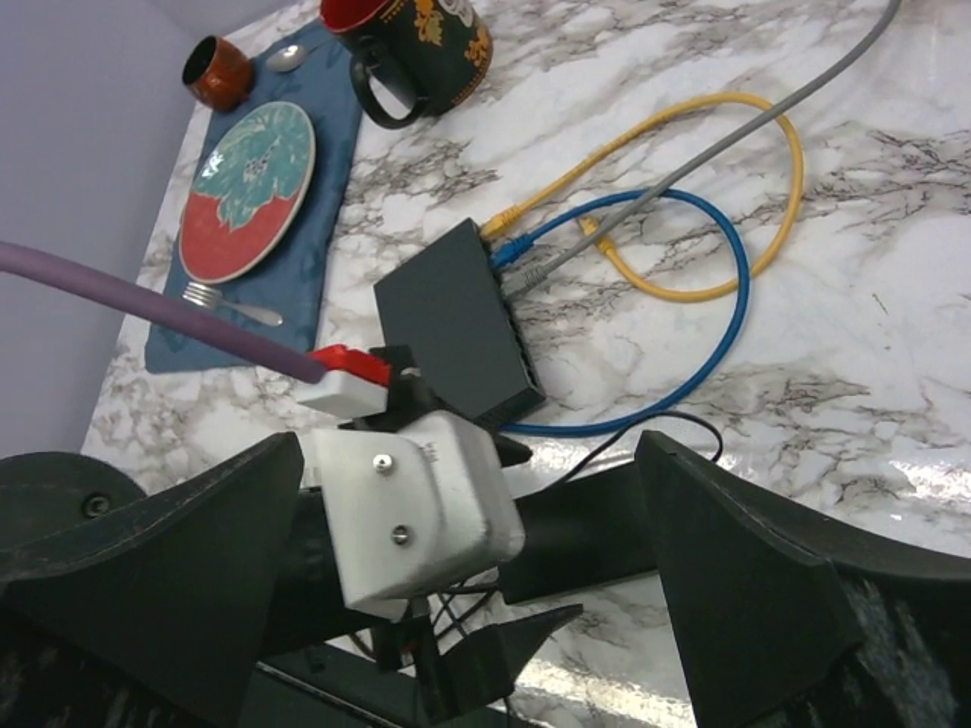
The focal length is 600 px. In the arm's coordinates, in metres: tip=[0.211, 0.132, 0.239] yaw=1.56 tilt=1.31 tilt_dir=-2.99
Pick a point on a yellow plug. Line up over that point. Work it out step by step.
Yellow plug: pixel (587, 223)
Going straight down, the gripper lands at: (476, 450)
Offset right in the picture ~ -0.037 m, after correcting for the viewing angle (in raw pixels, the point is right of the landing spot)
Offset up in the picture ~ 0.207 m
Picture right, in the arm's axes = (cos(yaw), sin(yaw)) = (cos(1.56), sin(1.56)) = (0.011, 1.000)
Picture up, in the arm's axes = (-sin(yaw), cos(yaw)) = (-1.000, 0.011)
Move = offset right * picture right + offset up * picture up = -0.037 * (0.011, 1.000) + 0.207 * (-1.000, 0.011) = (-0.207, -0.035) m
New position = tip + move = (0.211, 0.132) + (-0.207, -0.035) = (0.004, 0.097) m
Distance to move = sqrt((-0.207)**2 + (-0.035)**2) = 0.210 m
Already lined up (within 0.02 m)? 0.210 >= 0.02, so no
